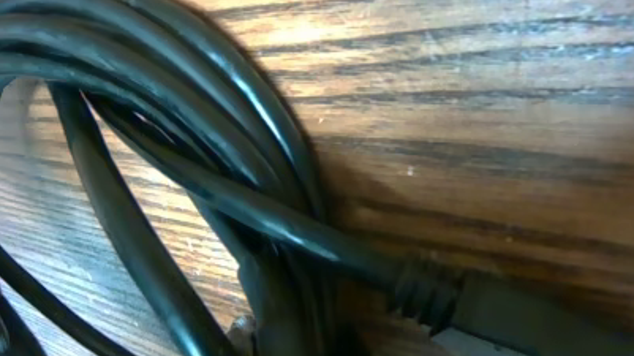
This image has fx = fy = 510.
Depth comparison of point 323,130 and point 79,219: the farther is point 79,219.
Looking at point 40,182 and point 384,65, the camera sits closer to point 384,65.
The vector from point 334,272 to point 79,219 has a length of 8.9 cm.
